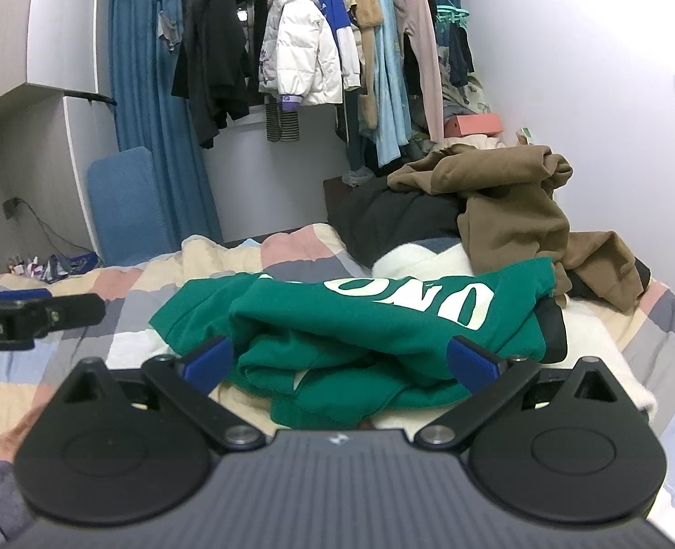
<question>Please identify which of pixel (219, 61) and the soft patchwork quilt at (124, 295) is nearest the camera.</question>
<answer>The soft patchwork quilt at (124, 295).</answer>
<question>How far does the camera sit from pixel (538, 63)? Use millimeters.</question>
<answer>~1466 millimeters.</answer>
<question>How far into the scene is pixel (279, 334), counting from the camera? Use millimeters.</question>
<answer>~350 millimeters.</answer>
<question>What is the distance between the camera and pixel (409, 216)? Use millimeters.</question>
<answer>~603 millimeters.</answer>
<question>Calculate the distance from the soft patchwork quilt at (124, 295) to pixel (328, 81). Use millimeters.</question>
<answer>~1172 millimeters.</answer>
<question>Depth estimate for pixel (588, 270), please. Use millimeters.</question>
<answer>~479 millimeters.</answer>
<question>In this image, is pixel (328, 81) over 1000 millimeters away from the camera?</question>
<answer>Yep.</answer>
